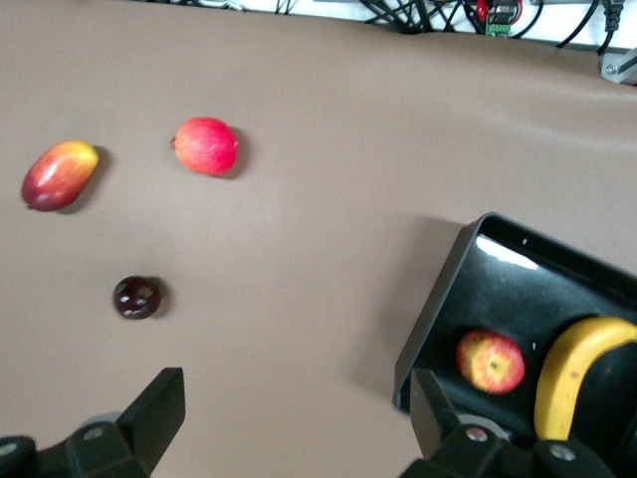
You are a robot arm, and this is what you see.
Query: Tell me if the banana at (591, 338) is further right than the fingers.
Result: Yes.
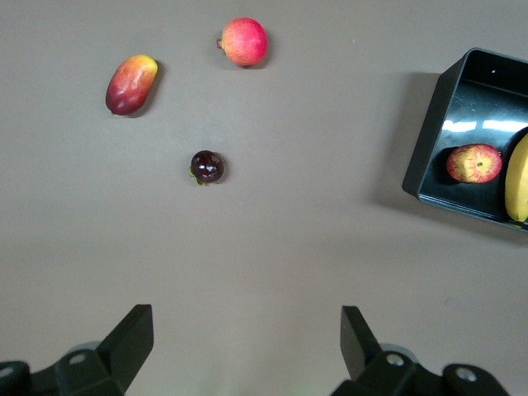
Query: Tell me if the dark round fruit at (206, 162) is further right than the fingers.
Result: No.
